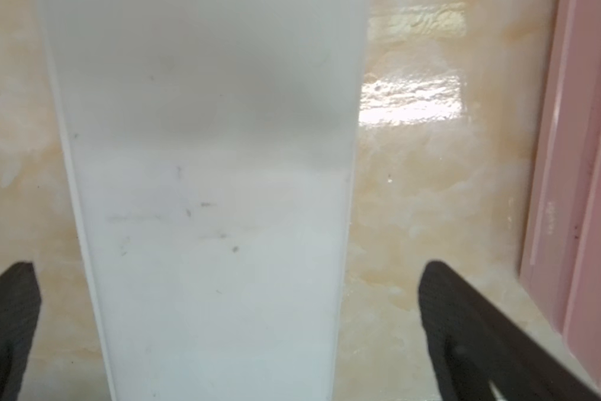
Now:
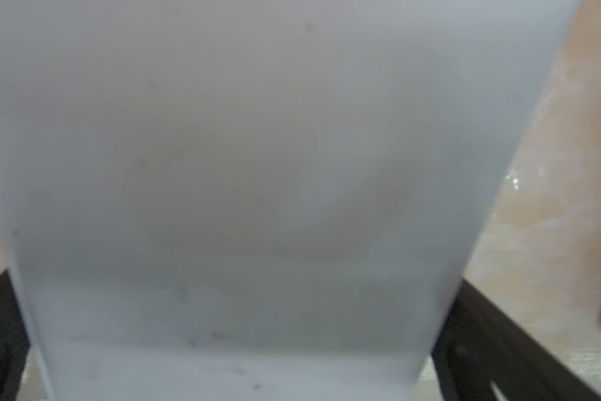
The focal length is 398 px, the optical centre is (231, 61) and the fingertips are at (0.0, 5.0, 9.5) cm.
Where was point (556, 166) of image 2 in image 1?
[457, 138]
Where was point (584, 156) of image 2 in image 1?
[475, 129]
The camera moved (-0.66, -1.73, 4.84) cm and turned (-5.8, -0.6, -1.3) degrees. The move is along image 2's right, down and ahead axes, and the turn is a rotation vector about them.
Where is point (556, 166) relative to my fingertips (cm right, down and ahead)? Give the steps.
Match in image 1: (457, 138)
Lens distortion: small
Corrected for the turn = (457, 138) rotated by (5.8, 0.6, 1.3) degrees = (458, 102)
Parallax in x = 458 - 556 = -98 px
Pixels from centre = 458 - 231 = 227 px
Depth = (focal length * move right - pixels from centre * move ahead) / parallax = (398 * (-0.66) - 227 * 4.84) / (-98) = (-262.68 - 1098.68) / (-98) = -1361.36 / (-98) = 13.9 cm
Right of the camera ≈ 11.4 cm
Down from the camera ≈ 3.4 cm
Offset = (right, down, depth) - fingertips = (11.4, 3.4, 13.9) - (0.0, 5.0, 9.5) = (11.4, -1.6, 4.4) cm
Between the fingers? no
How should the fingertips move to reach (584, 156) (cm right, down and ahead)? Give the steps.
Match in image 1: (475, 129)
Lens distortion: small
Corrected for the turn = (475, 129) rotated by (5.8, 0.6, 1.3) degrees = (476, 94)
Parallax in x = 476 - 584 = -108 px
Pixels from centre = 476 - 231 = 245 px
Depth = (focal length * move right - pixels from centre * move ahead) / parallax = (398 * (-0.66) - 245 * 4.84) / (-108) = (-262.68 - 1185.8) / (-108) = -1448.48 / (-108) = 13.4 cm
Right of the camera ≈ 11.9 cm
Down from the camera ≈ 3.0 cm
Offset = (right, down, depth) - fingertips = (11.9, 3.0, 13.4) - (0.0, 5.0, 9.5) = (11.9, -2.0, 3.9) cm
Between the fingers? no
